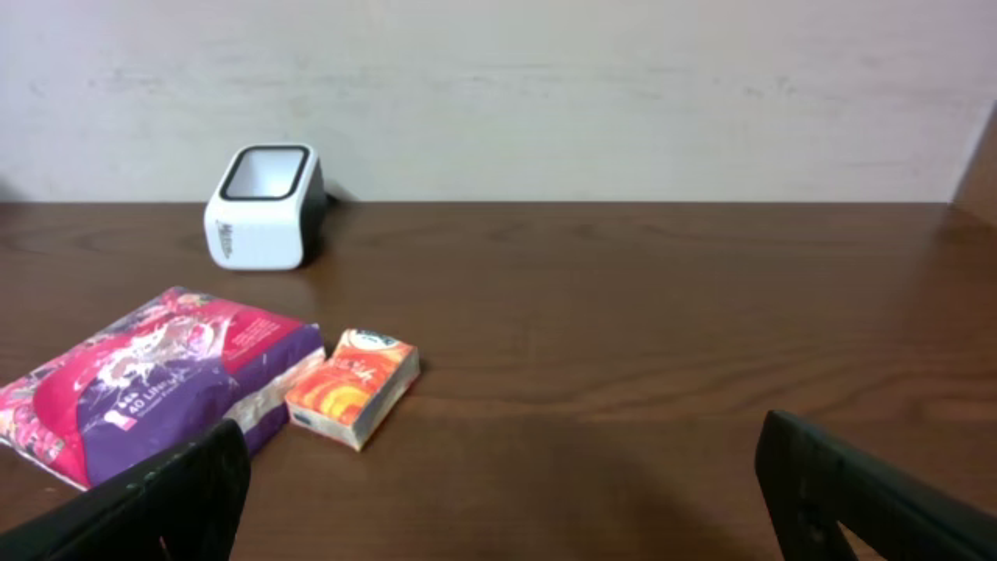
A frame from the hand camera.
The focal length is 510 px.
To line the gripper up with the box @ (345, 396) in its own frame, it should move 8.8 centimetres left and 11.3 centimetres down.
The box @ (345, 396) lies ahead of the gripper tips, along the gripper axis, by 16.6 centimetres.
